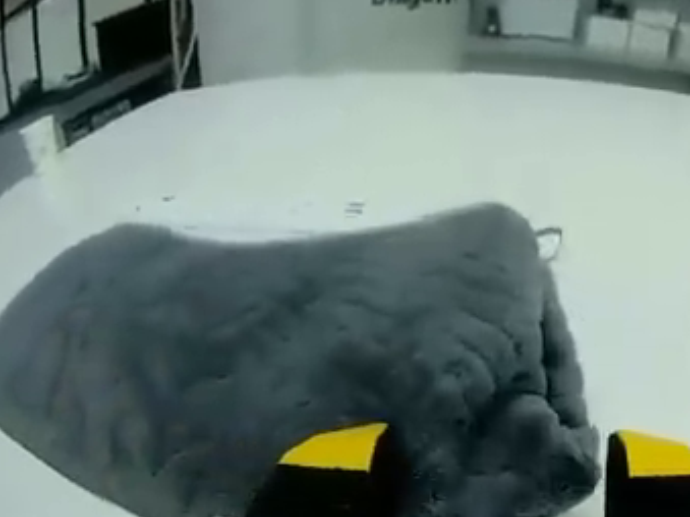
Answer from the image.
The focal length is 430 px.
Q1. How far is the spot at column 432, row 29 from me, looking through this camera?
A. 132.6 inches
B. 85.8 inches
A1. B

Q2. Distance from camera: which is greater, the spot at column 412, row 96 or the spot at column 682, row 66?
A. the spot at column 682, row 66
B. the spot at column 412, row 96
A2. A

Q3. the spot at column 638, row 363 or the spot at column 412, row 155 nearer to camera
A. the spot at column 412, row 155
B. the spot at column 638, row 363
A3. B

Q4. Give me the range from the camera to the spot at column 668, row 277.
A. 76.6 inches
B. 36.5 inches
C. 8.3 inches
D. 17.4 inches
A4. C

